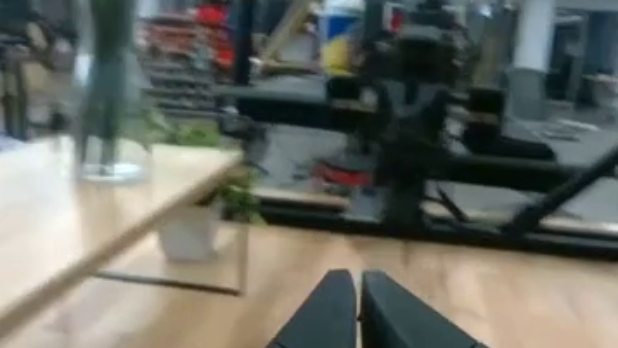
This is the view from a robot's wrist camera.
**The spot at pixel 400,227 is how far from the camera?**
Depth: 82.3 centimetres.

**distance from camera to the spot at pixel 321,302?**
Maybe 8.8 centimetres.

**Estimate the true distance between the spot at pixel 497,244 and the spot at pixel 191,238.**
The distance is about 46.2 centimetres.

**Can you tell how far the spot at pixel 63,276 is from the camera?**
That's 29.1 centimetres.

